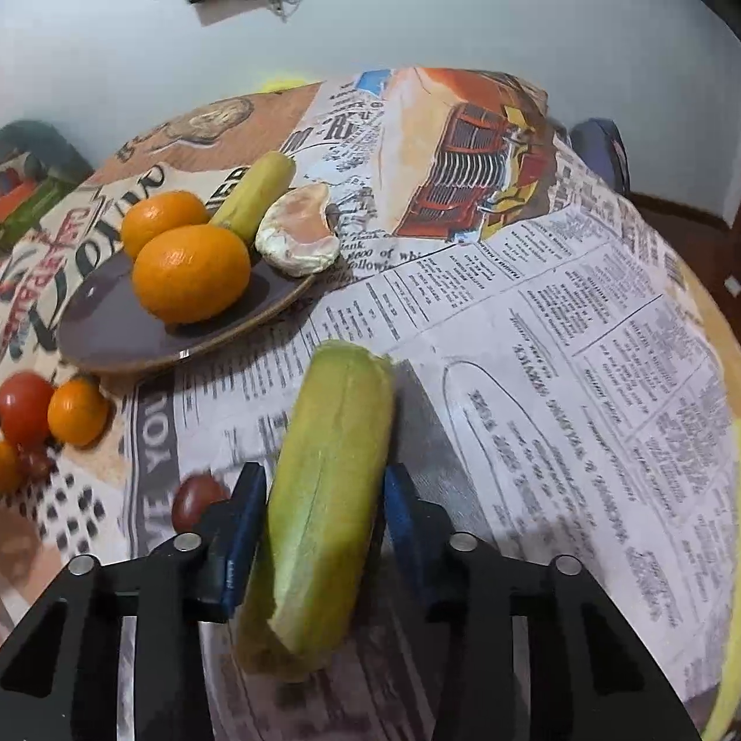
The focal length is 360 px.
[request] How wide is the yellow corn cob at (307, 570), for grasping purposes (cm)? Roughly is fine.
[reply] 3 centimeters
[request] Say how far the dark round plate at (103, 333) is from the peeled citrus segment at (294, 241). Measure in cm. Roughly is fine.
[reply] 13 centimeters
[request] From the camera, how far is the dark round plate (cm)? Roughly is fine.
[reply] 20 centimeters
